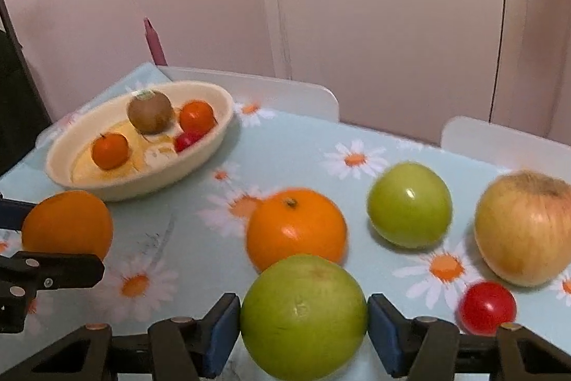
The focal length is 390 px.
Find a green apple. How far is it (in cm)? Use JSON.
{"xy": [305, 311], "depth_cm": 12.4}
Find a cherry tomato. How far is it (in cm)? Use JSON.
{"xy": [488, 303], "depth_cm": 18.7}
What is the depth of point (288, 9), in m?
1.273
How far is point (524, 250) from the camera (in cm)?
18.9
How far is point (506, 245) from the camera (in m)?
0.196
